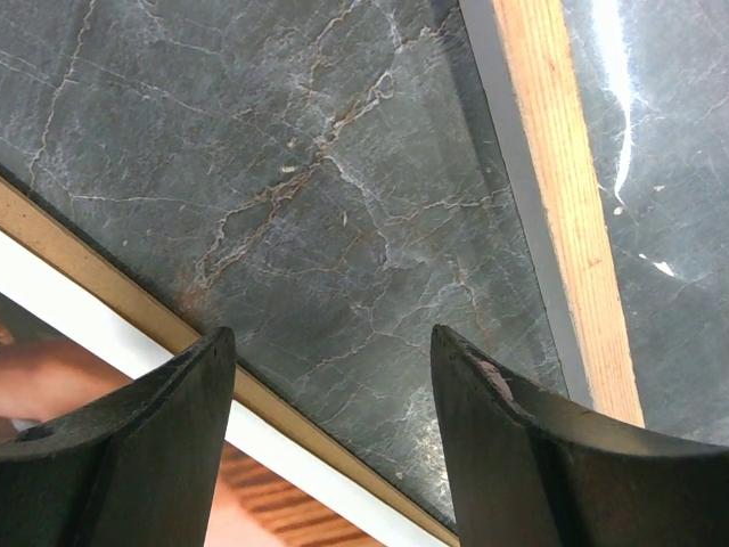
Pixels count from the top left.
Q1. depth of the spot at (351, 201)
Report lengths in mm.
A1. 143 mm

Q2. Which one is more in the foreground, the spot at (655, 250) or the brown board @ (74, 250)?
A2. the brown board @ (74, 250)

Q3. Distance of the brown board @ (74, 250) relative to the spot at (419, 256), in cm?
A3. 10.0 cm

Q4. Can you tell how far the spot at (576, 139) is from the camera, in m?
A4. 0.124 m

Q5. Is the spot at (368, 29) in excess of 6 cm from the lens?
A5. yes

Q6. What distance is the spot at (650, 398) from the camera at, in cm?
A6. 19.1 cm

